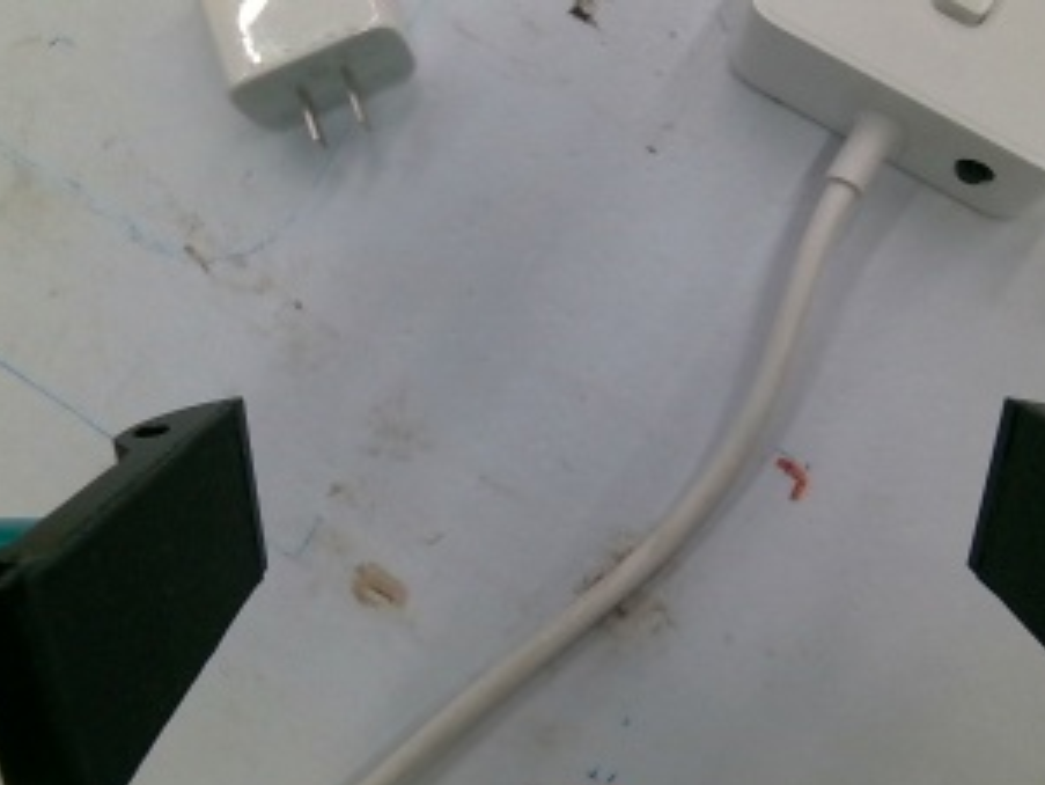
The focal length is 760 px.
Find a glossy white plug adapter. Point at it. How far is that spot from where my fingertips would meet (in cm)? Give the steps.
Where the fingertips would meet: pixel (616, 430), depth ≈ 11.2 cm
Glossy white plug adapter: pixel (310, 53), depth ≈ 18.3 cm
Ahead = object depth - fingertip depth = 18.3 - 11.2 = 7.1 cm
Right of the fingertips ≈ -6.8 cm
Down from the fingertips ≈ -9.1 cm
Straight-line distance = √(ahead² + right² + down²) = √(7.1² + (-6.8)² + (-9.1)²) = 13.4 cm
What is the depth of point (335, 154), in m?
0.211
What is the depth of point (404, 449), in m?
0.205
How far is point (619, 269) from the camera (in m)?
0.201
